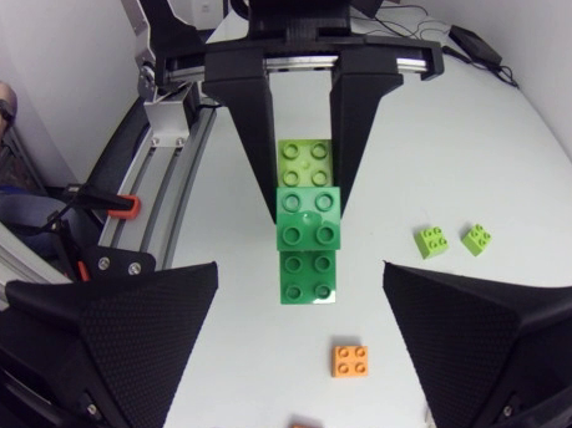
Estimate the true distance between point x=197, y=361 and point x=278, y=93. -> I'd say 0.445 metres.
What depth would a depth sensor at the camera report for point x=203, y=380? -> Its depth is about 0.236 metres.
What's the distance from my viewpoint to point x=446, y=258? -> I'd say 0.314 metres.
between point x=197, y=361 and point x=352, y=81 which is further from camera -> Point x=197, y=361 sits farther back.
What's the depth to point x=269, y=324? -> Depth: 0.272 metres.
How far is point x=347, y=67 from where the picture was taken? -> Roughly 0.119 metres.
